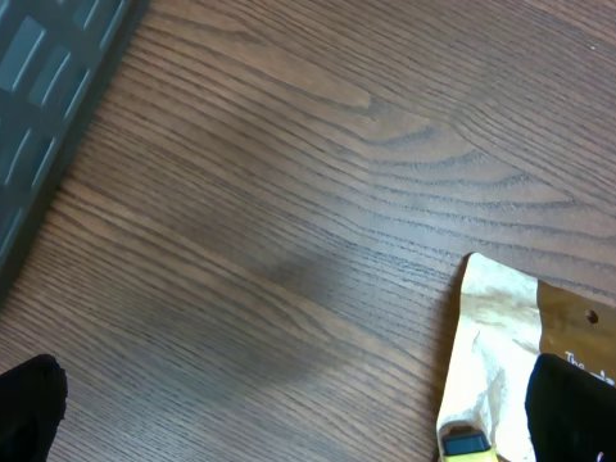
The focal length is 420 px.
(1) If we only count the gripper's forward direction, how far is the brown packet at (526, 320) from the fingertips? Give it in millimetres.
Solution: 109 mm
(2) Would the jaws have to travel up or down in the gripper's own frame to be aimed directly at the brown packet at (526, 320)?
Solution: Down
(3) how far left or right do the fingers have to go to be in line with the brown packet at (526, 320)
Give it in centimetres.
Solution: Right 12.9 cm
